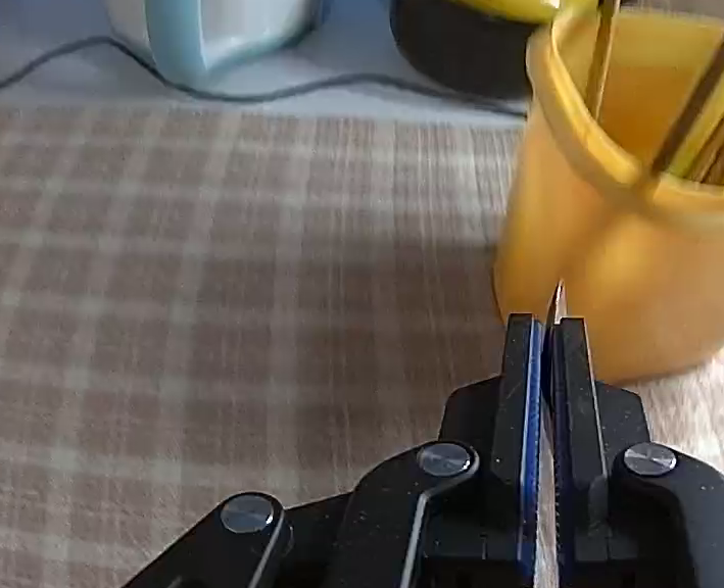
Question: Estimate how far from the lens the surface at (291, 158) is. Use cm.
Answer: 36 cm from the camera.

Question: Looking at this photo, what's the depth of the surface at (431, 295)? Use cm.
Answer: The camera is 31 cm from the surface at (431, 295).

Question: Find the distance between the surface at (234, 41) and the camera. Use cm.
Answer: About 38 cm from the camera.

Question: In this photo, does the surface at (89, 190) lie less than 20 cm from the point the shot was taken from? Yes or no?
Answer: No.

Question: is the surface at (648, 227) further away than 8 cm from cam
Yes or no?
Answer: Yes.

